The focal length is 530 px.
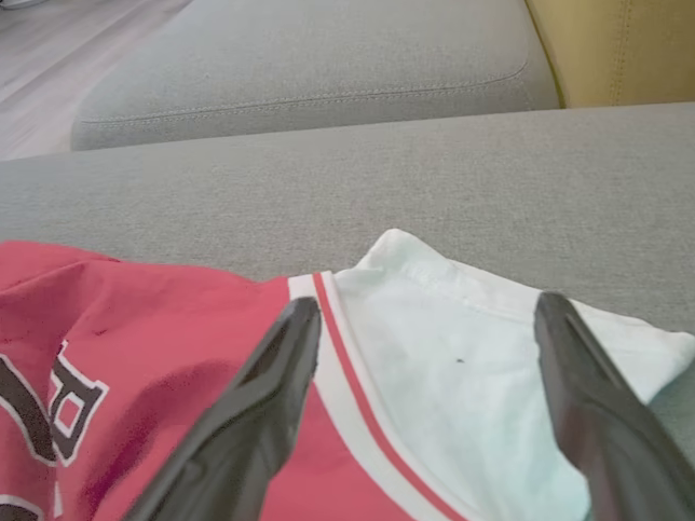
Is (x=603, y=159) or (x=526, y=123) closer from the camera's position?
(x=603, y=159)

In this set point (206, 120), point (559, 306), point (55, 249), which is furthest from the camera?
point (206, 120)

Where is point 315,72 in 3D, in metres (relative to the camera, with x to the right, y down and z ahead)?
(-0.032, -0.199, 0.574)

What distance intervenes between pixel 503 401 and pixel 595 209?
0.13 metres

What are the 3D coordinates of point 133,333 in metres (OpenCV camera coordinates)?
(-0.080, 0.028, 0.211)

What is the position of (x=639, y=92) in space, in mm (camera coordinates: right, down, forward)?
(266, -155, 456)

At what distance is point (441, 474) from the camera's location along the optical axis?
158mm

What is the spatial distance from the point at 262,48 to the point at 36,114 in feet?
4.51

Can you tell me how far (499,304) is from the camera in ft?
0.71

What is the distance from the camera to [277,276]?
0.26m

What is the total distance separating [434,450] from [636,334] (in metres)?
0.09

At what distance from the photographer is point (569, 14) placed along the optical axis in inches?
20.76

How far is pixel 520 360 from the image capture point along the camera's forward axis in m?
0.19

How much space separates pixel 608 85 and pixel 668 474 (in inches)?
19.63

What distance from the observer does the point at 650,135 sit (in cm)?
31.5

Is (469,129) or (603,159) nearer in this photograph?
(603,159)

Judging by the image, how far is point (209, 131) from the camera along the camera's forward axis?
592mm

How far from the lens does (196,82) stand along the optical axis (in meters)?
0.61

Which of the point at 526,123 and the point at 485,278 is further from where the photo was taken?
the point at 526,123

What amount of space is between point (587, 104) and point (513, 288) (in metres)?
0.38

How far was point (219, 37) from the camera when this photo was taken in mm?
677

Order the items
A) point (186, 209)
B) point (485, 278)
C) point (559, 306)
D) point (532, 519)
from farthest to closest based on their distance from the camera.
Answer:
point (186, 209), point (485, 278), point (532, 519), point (559, 306)

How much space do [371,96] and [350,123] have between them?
1.44 inches
